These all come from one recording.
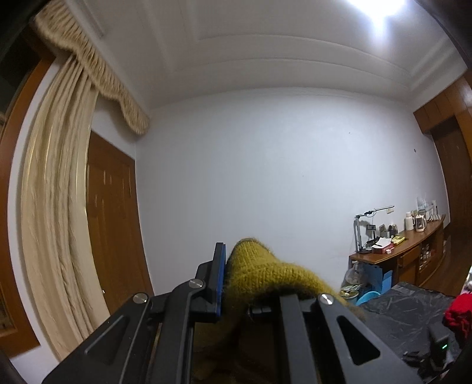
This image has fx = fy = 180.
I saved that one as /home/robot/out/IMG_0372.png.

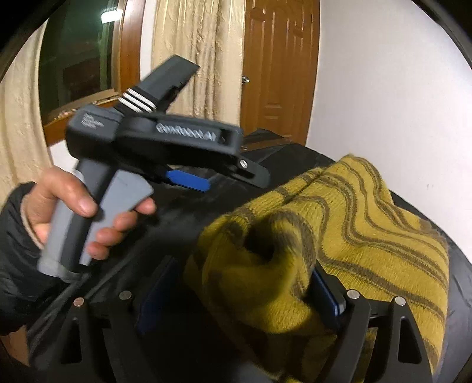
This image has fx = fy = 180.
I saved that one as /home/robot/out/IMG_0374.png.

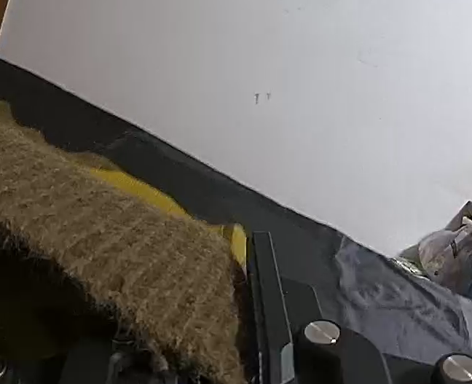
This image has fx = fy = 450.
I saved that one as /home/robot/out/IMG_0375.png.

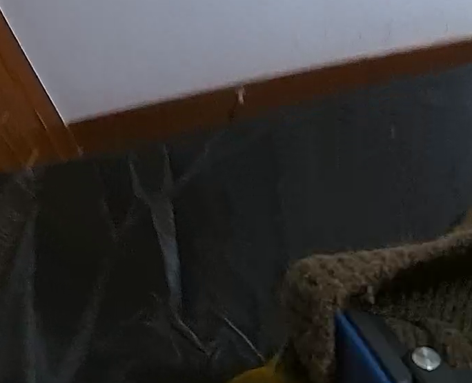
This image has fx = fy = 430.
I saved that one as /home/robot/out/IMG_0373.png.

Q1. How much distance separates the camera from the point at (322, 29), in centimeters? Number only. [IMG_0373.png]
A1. 141

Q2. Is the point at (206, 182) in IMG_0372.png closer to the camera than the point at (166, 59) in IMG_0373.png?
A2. No.

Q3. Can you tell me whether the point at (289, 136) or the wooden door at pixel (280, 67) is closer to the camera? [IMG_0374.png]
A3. wooden door at pixel (280, 67)

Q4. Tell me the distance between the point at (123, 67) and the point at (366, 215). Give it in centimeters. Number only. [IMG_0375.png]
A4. 113

